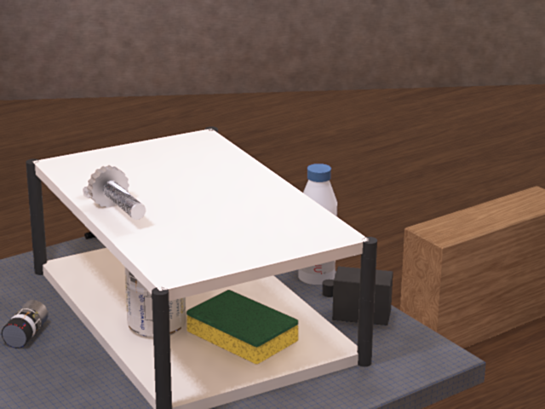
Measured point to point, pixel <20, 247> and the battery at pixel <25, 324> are 212 cm apart.
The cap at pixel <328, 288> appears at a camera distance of 157 cm.
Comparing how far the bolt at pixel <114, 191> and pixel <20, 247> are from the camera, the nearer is the bolt at pixel <114, 191>.
